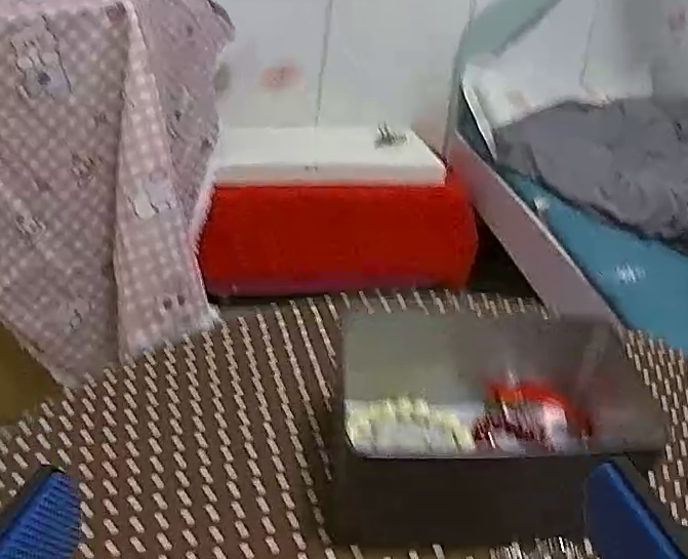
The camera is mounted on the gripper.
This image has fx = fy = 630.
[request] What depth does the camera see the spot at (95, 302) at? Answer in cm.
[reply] I'd say 100 centimeters.
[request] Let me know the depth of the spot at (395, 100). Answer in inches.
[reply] About 67 inches from the camera.
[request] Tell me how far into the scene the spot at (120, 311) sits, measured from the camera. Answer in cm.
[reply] The camera is 94 centimeters from the spot at (120, 311).
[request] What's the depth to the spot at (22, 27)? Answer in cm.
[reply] I'd estimate 80 centimeters.
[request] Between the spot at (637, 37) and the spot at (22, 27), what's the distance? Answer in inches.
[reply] I get 66 inches.
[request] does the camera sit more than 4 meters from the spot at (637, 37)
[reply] no
